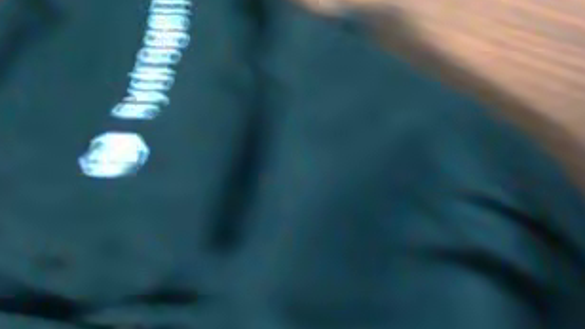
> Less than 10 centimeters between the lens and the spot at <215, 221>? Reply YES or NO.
NO
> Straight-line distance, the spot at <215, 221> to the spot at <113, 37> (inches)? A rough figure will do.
~5 inches
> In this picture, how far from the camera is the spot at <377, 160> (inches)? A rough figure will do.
~10 inches
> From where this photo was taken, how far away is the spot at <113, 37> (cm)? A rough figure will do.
~33 centimeters
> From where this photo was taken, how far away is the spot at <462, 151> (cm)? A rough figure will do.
~25 centimeters
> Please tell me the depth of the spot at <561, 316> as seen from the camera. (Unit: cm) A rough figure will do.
~21 centimeters
